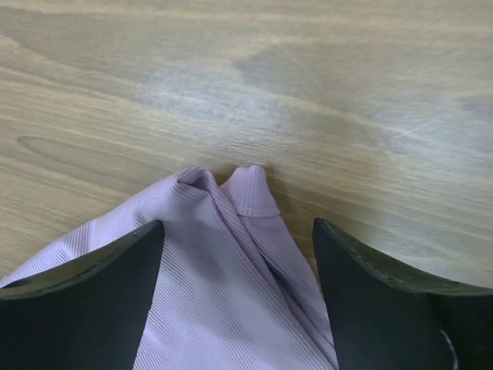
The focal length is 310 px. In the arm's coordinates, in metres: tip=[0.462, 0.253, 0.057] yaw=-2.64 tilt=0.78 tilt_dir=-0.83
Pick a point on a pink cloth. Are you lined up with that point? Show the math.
Pink cloth: at (239, 304)
Where the gripper would land if lowered vertically: (237, 226)
Offset right in the picture ~ 0.000 m
Offset up in the picture ~ -0.039 m
Picture right, in the arm's axes = (cos(yaw), sin(yaw)) = (cos(-2.64), sin(-2.64)) = (-0.877, -0.481)
Picture up, in the arm's axes = (-sin(yaw), cos(yaw)) = (0.481, -0.877)
Move = offset right * picture right + offset up * picture up = 0.000 * (-0.877, -0.481) + (-0.039) * (0.481, -0.877) = (-0.019, 0.034) m
Target = tip + move = (0.462, 0.253) + (-0.019, 0.034) = (0.443, 0.287) m
Length of the move = sqrt((-0.019)**2 + 0.034**2) = 0.039 m
Lined up (within 0.02 m)? 0.039 >= 0.02, so no
